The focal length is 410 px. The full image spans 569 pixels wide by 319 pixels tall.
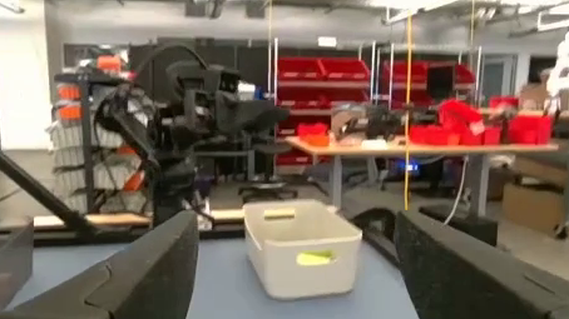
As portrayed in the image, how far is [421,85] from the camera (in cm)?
444.3

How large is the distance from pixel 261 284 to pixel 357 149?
206.7 centimetres

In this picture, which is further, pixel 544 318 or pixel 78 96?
pixel 78 96

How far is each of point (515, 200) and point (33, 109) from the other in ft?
16.295

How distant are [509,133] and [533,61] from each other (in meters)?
2.731

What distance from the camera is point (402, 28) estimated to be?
16.177 feet

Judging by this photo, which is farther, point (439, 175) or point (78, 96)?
point (439, 175)

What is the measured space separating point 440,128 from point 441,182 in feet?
4.706

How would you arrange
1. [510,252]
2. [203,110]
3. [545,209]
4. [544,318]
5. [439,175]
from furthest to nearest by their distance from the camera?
1. [439,175]
2. [545,209]
3. [510,252]
4. [203,110]
5. [544,318]

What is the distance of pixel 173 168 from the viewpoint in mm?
704

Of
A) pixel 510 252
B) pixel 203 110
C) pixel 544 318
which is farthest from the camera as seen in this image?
pixel 510 252

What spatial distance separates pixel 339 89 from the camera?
420.5cm

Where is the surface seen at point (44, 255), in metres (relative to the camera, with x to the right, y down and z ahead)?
(-0.398, 0.160, 0.640)

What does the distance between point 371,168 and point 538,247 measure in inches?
52.49

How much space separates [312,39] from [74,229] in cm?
450.9

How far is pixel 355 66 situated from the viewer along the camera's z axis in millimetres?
4219

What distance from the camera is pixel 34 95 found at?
4.421m

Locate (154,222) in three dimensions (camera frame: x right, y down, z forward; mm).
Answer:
(-239, 115, 727)

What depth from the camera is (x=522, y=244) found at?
3.022m

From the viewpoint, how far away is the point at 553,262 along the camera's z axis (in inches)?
107.28

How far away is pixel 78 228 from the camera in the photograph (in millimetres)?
692

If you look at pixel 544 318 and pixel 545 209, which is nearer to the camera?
pixel 544 318

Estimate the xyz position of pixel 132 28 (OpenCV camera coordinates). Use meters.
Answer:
(-1.802, -1.553, 4.633)
